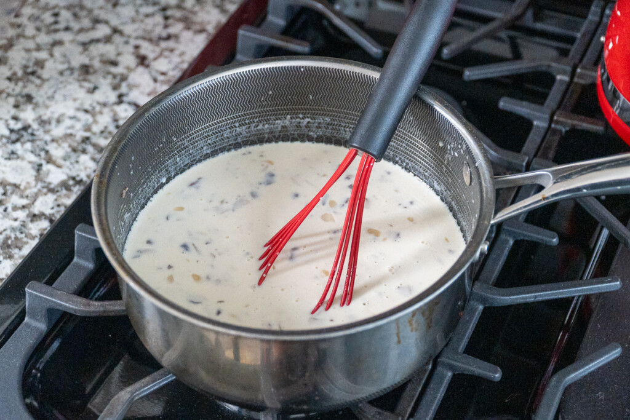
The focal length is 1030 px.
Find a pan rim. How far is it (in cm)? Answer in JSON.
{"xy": [308, 333], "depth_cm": 59.7}
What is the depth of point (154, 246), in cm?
76.8
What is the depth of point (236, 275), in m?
0.741
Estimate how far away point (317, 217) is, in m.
0.790
